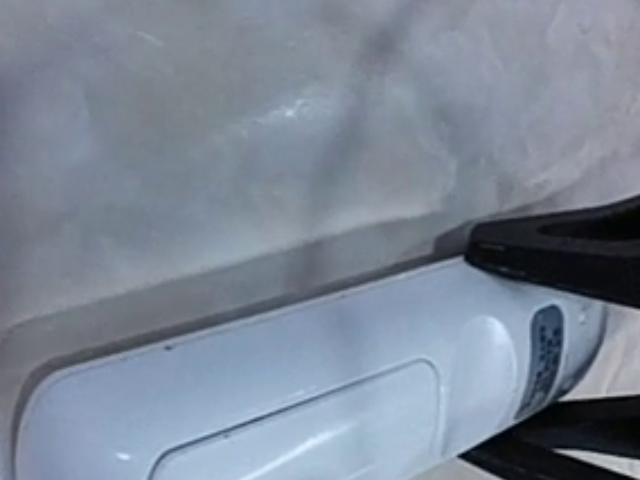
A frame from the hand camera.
### From this vantage point, how far off is the spot at [528, 57]?
188mm, roughly.

### Kindly provide the distance between the spot at [118, 23] and the spot at [447, 305].
About 84mm.

### What's the distance from my viewpoint to the spot at [145, 255]?
Maybe 135mm.

### Which one's further back, the spot at [334, 152] or the spot at [566, 16]?
The spot at [566, 16], it's more distant.

### Could you estimate how far the spot at [118, 23] is from the camera?
Maybe 124mm.

